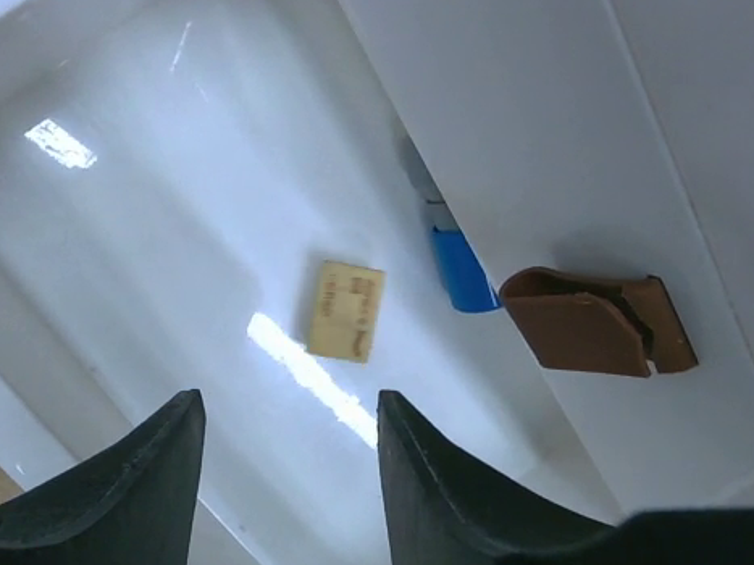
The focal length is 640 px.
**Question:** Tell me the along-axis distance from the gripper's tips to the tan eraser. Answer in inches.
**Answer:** Approximately 2.8 inches.

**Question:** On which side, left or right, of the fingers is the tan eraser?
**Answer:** Right.

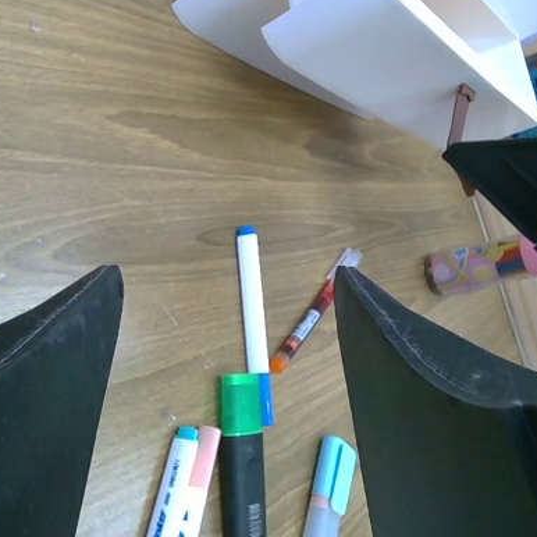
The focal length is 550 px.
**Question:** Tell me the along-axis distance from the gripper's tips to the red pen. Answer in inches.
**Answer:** Approximately 3.1 inches.

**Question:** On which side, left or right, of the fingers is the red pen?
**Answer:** Right.

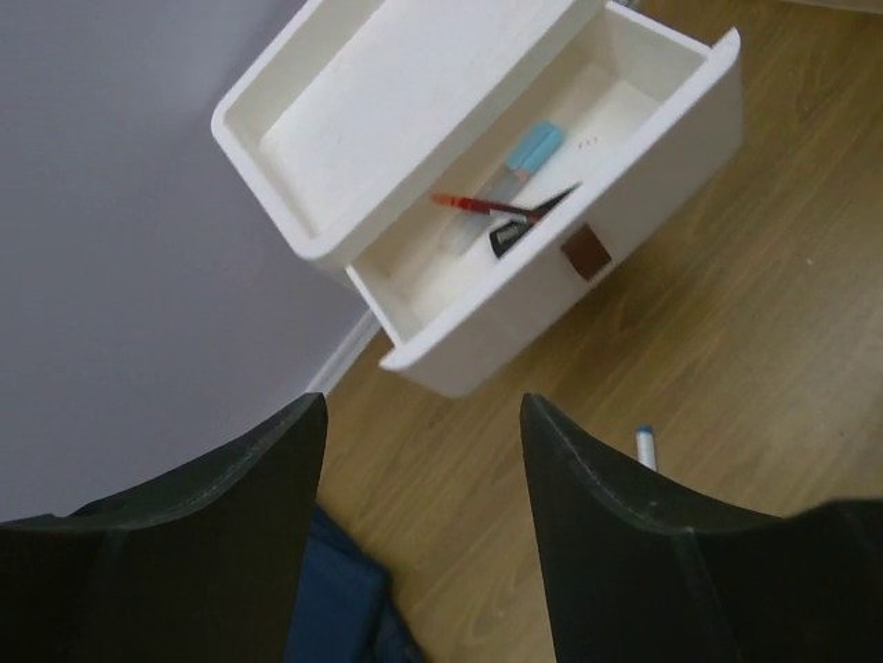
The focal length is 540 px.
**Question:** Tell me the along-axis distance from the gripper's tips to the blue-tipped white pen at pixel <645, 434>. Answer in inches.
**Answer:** Approximately 5.7 inches.

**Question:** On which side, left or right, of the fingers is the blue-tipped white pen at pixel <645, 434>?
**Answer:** Right.

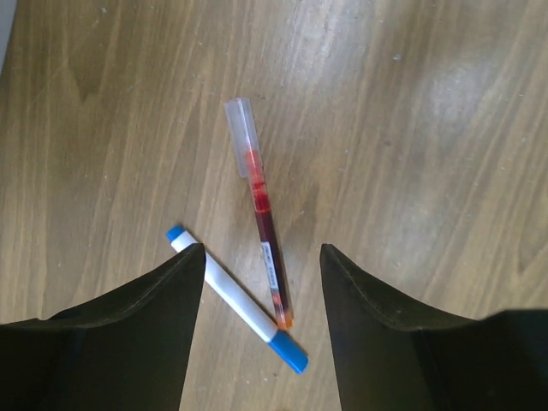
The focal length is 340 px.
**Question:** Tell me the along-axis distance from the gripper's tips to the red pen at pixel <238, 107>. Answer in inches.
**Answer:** Approximately 3.2 inches.

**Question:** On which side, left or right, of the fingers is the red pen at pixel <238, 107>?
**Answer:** Left.

